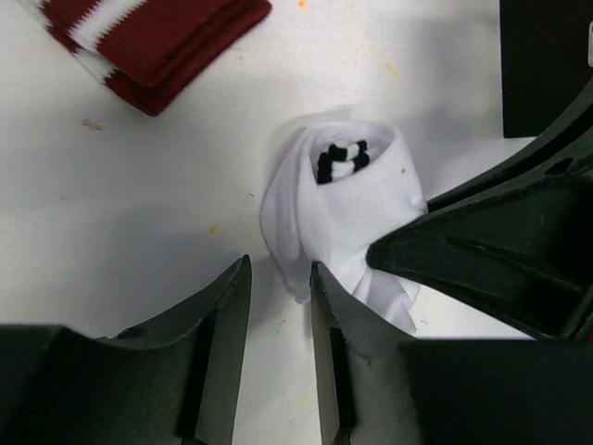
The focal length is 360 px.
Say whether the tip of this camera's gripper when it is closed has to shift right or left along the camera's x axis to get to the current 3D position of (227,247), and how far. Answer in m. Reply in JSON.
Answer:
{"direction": "left", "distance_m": 0.022}

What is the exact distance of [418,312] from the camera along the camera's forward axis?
261 millimetres

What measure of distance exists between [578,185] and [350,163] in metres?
0.077

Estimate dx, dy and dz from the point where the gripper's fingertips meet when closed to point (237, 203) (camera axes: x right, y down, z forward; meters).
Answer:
(-0.018, -0.027, 0.004)

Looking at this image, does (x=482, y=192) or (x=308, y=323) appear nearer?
(x=482, y=192)

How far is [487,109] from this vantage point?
0.300m

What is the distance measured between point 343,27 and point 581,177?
127 millimetres

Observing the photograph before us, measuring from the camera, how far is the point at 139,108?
11.4cm

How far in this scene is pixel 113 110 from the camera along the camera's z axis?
0.388ft

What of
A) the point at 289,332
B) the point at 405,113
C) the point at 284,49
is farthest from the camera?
the point at 405,113

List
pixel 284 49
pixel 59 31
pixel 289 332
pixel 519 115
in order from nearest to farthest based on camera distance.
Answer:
pixel 59 31 → pixel 284 49 → pixel 289 332 → pixel 519 115

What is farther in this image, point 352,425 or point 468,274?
point 468,274

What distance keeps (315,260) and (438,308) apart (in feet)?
0.572

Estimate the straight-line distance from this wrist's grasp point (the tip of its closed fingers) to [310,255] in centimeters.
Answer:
1.3

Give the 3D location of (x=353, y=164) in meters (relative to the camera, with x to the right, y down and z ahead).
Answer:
(0.023, -0.024, 0.143)

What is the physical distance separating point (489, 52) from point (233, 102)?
0.821 ft

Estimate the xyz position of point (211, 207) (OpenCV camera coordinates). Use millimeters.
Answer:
(-33, -7, 145)

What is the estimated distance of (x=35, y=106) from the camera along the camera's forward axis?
0.104 meters

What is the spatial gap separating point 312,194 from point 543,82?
263 millimetres

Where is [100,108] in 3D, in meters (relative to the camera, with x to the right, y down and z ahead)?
(-0.063, -0.038, 0.116)

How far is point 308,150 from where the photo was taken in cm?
15.2

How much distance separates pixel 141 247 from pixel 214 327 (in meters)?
0.063

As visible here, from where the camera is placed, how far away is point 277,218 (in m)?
0.157

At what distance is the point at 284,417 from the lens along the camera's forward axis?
186 millimetres

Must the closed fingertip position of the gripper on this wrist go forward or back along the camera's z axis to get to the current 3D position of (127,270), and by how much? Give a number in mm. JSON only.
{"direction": "back", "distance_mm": 23}

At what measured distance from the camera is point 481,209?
0.137 m
